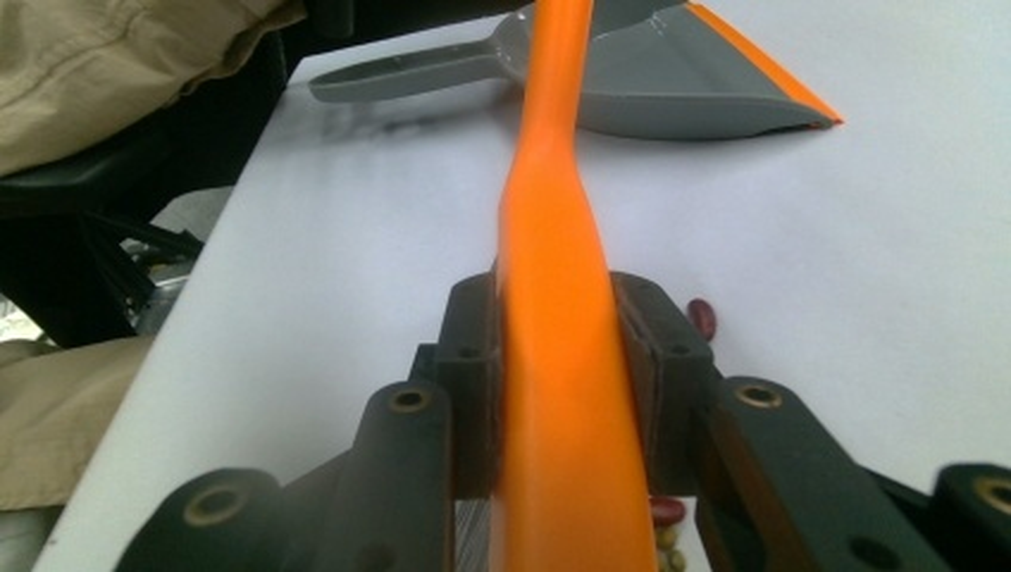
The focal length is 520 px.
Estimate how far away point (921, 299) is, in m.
0.16
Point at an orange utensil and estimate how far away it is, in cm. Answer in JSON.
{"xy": [571, 506], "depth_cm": 6.9}
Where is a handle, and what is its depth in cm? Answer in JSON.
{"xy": [418, 72], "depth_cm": 27.7}
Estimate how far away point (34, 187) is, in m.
0.29
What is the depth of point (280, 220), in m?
0.26
